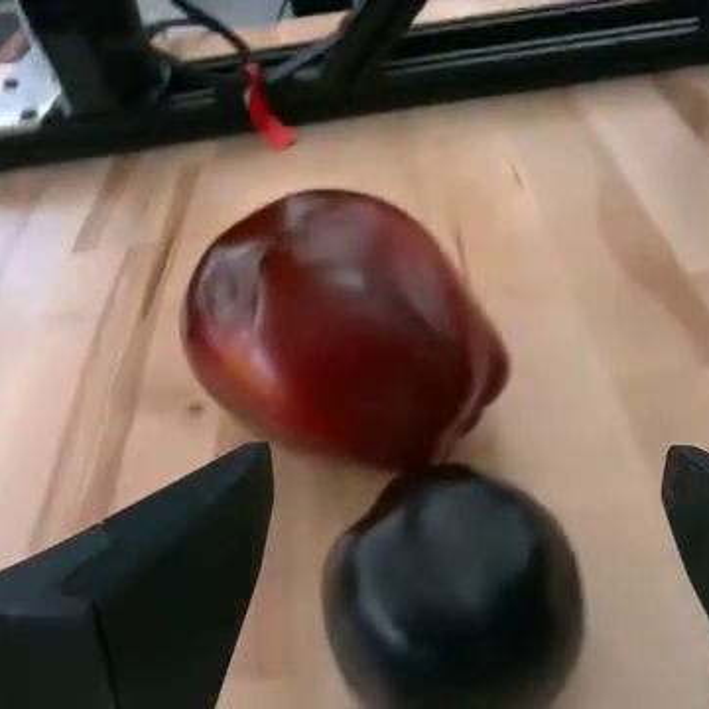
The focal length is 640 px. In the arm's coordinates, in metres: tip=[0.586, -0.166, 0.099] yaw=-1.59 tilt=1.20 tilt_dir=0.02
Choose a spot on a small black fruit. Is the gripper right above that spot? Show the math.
Small black fruit: pixel (450, 587)
Going straight down, the gripper lands at: (476, 565)
Offset right in the picture ≈ -0.005 m
Offset up in the picture ≈ -0.005 m
Picture right, in the arm's axes = (cos(yaw), sin(yaw)) = (cos(-1.59), sin(-1.59)) = (-0.019, -1.000)
Picture up, in the arm's axes = (-sin(yaw), cos(yaw)) = (1.000, -0.019)
Move = offset right · picture right + offset up · picture up = -0.005 · (-0.019, -1.000) + (-0.005) · (1.000, -0.019) = (-0.005, 0.005) m
Target = tip + move = (0.586, -0.166) + (-0.005, 0.005) = (0.581, -0.161) m
Length of the move = √((-0.005)² + 0.005²) = 0.007 m
Lined up (within 0.02 m)? 0.007 < 0.02, so yes
